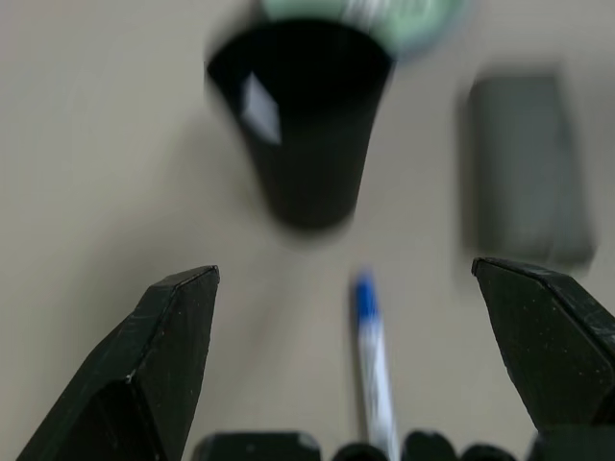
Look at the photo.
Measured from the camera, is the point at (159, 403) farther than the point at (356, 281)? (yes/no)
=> No
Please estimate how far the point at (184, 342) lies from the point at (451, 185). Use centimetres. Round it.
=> ~21 cm
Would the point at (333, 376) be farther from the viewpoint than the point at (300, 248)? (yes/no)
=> No
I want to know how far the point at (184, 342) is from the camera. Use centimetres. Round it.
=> Estimated at 8 cm.
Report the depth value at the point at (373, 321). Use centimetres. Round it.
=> About 20 cm from the camera.
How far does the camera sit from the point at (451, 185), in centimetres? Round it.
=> Approximately 24 cm.
